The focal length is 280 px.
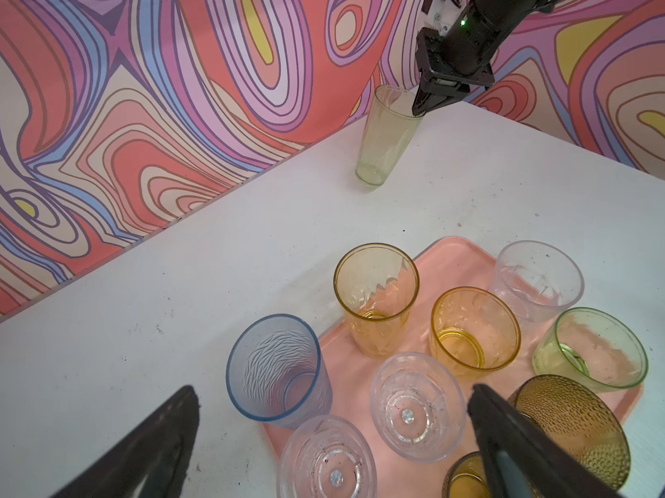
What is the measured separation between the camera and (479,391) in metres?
0.092

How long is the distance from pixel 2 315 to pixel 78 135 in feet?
1.167

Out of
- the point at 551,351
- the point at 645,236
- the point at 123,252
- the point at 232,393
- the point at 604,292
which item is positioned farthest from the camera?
the point at 123,252

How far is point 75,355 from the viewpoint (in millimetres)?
432

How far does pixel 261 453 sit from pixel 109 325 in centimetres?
32.5

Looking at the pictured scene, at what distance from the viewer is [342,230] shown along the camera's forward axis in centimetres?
50.5

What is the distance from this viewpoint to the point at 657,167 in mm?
506

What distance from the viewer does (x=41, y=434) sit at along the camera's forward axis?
0.371 metres

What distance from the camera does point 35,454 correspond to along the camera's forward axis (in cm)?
35.9

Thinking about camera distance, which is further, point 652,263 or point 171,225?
point 171,225

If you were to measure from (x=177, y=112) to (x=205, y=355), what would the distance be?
409mm

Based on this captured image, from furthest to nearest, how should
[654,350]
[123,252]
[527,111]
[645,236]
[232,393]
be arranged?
[527,111] > [123,252] > [645,236] > [654,350] > [232,393]

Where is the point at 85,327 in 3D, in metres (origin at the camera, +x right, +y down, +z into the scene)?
(-0.404, 0.120, 0.460)

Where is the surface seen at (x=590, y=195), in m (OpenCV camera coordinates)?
(0.434, -0.085, 0.468)

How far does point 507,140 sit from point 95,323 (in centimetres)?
82.9

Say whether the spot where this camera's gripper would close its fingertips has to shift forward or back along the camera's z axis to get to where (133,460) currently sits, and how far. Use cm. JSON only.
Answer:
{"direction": "back", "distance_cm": 2.9}

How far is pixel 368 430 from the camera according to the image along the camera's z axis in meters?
0.320

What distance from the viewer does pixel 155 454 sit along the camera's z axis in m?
0.075

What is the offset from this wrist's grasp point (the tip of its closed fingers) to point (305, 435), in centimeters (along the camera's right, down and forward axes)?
(-2.6, 11.6, 17.1)

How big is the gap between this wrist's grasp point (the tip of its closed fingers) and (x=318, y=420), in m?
0.189

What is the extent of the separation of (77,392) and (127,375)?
7.0cm

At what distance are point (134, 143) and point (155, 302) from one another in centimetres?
27.0

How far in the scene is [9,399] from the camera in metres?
0.406

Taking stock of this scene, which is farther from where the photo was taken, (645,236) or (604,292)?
(645,236)

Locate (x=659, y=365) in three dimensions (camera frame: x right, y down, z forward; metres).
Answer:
(0.374, 0.125, 0.320)

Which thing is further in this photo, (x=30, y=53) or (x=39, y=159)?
(x=39, y=159)

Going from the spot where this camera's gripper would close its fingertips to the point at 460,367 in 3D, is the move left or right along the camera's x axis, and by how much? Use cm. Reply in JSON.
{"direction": "right", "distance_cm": 12.4}
